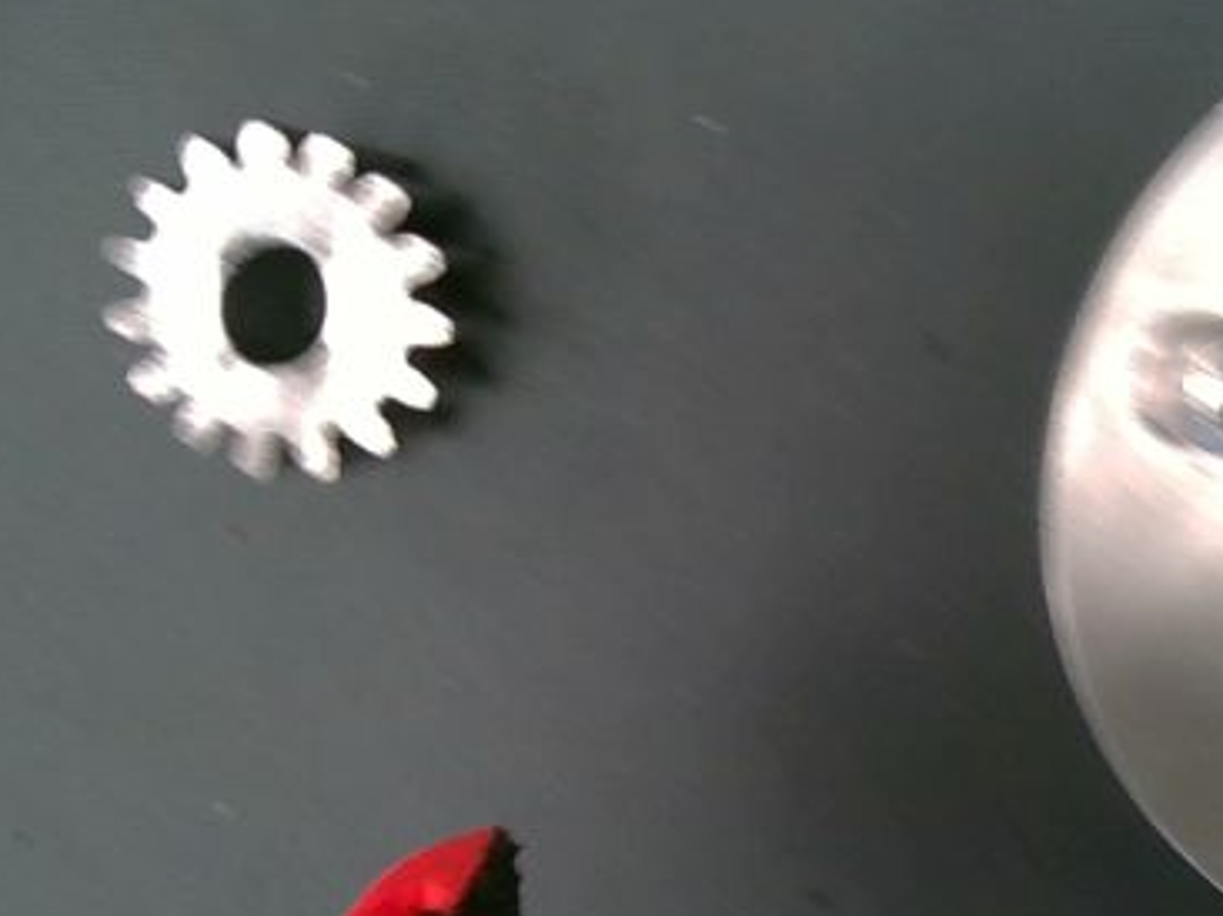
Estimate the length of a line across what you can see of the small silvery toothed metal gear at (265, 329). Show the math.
Real span ~ 4.1 cm
Endpoints: (208, 445), (353, 155)
Span in the image = sqrt((353 - 208)**2 + (445 - 155)**2) = 324 px
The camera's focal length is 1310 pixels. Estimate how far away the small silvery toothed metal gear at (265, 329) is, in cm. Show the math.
Depth = focal length * real span / span in the image = 1310 * 4.1 / 324 = 16.6 cm
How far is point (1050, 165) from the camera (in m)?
0.164
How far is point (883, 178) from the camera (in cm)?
16.6
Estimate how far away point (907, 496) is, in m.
0.174
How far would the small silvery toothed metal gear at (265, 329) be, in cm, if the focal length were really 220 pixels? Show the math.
Depth = focal length * real span / span in the image = 220 * 4.1 / 324 = 2.8 cm
